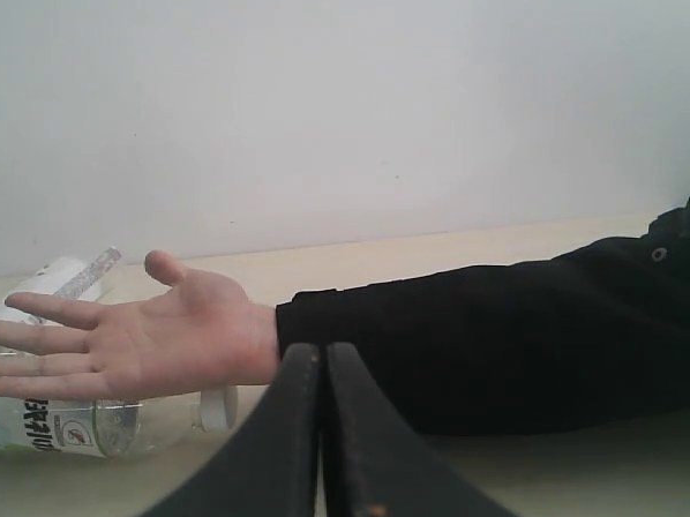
Prompt: How far from the tips of my gripper is the lime bottle located at x=45, y=424 in meters?
Response: 0.333

